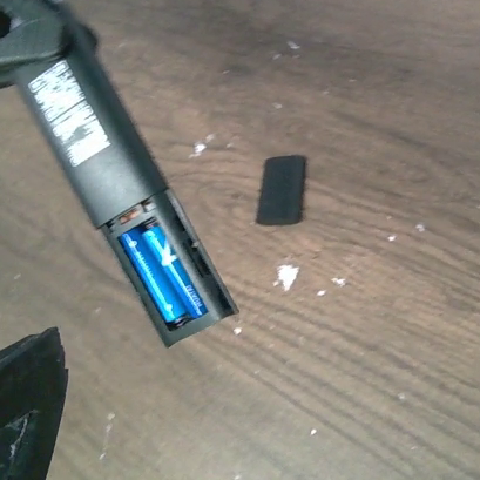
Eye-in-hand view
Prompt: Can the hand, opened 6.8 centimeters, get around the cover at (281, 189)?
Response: Yes.

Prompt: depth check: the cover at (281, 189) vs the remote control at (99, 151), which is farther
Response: Between the remote control at (99, 151) and the cover at (281, 189), the one that lies farther from the camera is the cover.

